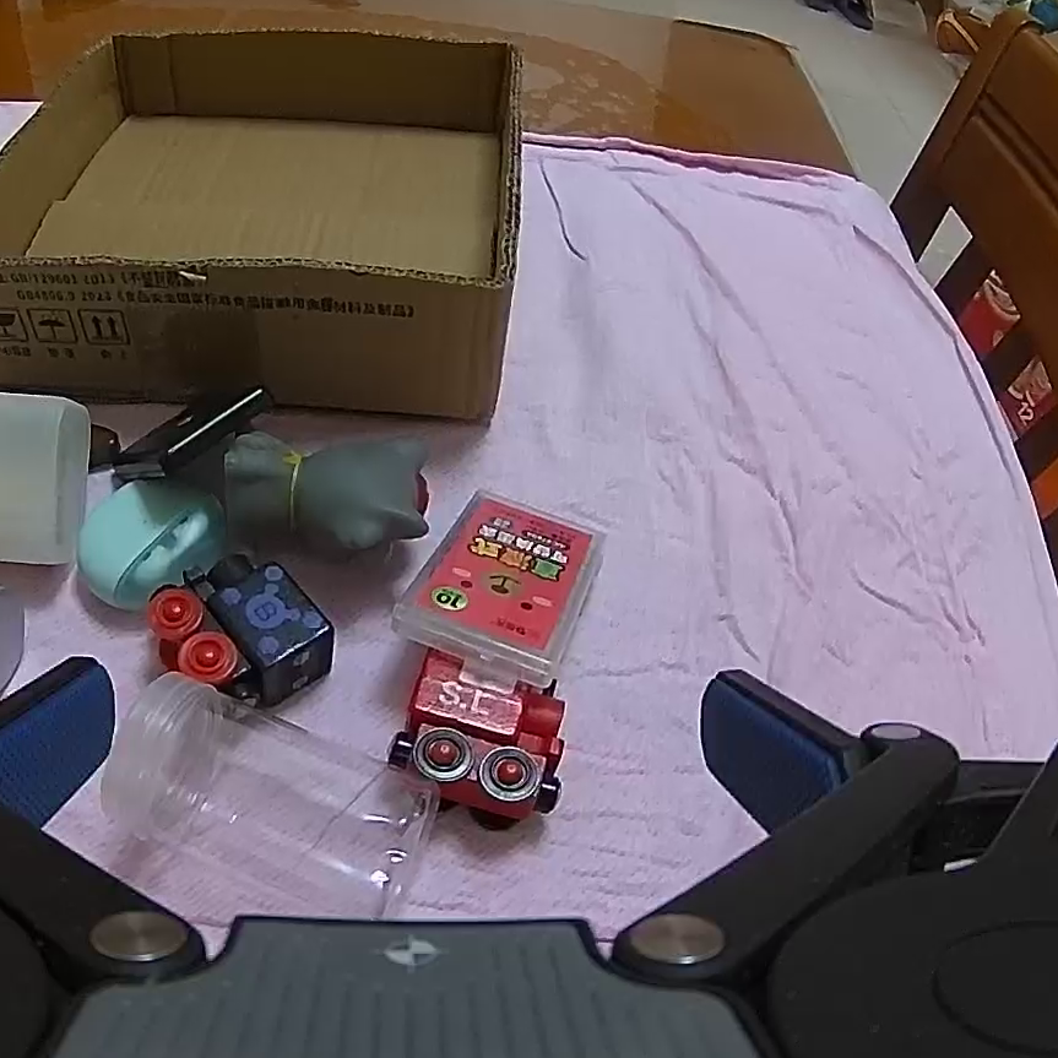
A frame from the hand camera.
The vertical direction in the picture that takes the cardboard box near (281,209) to the grey figurine is down.
depth from camera, the grey figurine vs the cardboard box near (281,209): closer
For it to be horizontally centred in the picture, the cardboard box near (281,209) would have to travel to the right.
